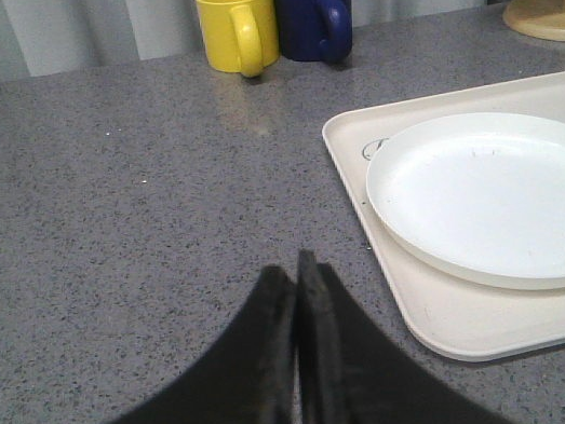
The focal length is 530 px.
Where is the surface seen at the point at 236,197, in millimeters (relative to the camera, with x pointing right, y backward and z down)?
(-36, -415, -11)

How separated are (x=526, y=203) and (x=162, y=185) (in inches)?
10.96

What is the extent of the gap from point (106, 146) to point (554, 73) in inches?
16.85

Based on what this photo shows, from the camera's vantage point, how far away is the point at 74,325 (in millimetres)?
333

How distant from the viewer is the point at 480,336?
29.1cm

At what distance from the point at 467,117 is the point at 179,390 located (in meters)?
0.410

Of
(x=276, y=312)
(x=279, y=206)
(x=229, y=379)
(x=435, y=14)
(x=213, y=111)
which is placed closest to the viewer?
(x=229, y=379)

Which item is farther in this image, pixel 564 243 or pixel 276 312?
pixel 564 243

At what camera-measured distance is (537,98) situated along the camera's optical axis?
1.566 ft

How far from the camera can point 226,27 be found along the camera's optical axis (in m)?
0.565

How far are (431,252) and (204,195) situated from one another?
0.186 meters

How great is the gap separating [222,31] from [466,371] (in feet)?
1.435

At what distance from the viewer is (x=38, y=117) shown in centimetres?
56.9

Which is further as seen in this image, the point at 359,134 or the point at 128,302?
the point at 359,134

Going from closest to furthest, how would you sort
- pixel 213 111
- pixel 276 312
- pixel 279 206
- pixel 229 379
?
pixel 229 379 → pixel 276 312 → pixel 279 206 → pixel 213 111

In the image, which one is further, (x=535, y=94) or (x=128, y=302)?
(x=535, y=94)

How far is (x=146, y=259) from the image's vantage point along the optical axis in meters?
0.371

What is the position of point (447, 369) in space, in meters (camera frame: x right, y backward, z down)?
(0.086, -0.279, 0.081)

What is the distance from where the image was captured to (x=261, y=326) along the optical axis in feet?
0.305

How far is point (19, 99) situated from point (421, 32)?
0.478 metres

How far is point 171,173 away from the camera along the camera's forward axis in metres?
0.453

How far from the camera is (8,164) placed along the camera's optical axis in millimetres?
496

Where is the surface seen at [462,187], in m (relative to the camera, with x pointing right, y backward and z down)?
(0.133, -0.387, -0.018)
